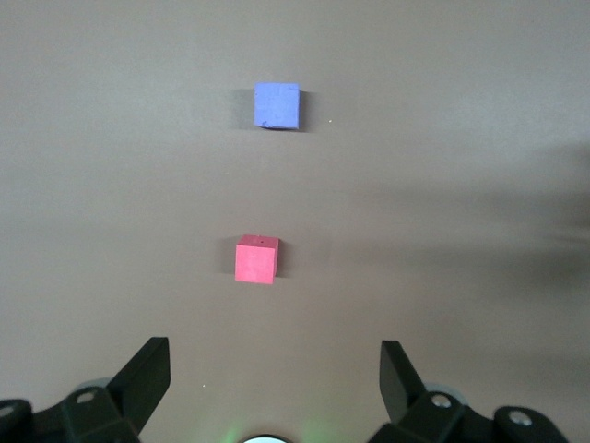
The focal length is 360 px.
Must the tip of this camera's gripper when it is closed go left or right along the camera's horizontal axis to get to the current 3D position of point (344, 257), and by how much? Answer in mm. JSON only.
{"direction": "right", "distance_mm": 89}

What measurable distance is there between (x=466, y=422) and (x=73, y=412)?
0.361 feet

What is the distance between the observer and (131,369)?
12.2 cm

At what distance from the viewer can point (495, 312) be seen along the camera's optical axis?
616mm

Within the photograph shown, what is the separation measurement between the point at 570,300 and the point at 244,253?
55.7cm

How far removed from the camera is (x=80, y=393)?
0.10 m

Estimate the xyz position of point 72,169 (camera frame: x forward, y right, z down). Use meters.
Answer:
(0.590, -0.375, -0.093)

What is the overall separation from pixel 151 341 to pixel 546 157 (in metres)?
0.63

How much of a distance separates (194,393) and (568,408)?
692 millimetres

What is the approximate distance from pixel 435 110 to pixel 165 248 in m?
0.49

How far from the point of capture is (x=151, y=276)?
0.63 metres

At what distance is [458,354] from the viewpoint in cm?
63.6

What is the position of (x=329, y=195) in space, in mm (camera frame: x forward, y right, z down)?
(583, 52, -49)

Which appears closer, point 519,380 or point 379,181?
point 379,181

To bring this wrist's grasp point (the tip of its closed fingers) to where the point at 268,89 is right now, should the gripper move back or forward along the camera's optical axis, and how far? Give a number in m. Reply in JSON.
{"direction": "forward", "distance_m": 0.328}

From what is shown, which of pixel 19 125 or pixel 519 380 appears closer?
pixel 19 125

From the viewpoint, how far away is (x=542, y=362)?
2.075 feet

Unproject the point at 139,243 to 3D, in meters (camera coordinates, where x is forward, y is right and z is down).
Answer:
(0.614, -0.273, 0.031)

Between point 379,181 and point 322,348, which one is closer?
point 379,181

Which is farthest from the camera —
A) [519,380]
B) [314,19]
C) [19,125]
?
[519,380]

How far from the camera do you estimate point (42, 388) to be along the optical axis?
0.69m

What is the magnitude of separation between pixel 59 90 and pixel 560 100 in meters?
0.78

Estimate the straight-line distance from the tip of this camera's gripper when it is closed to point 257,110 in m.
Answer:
0.41

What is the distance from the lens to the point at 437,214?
0.58 metres

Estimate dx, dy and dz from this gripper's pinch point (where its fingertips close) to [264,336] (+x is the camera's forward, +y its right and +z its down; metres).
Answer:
(0.481, -0.051, 0.138)

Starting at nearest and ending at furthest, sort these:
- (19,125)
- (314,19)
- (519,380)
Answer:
1. (314,19)
2. (19,125)
3. (519,380)

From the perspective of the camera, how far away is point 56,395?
0.69m
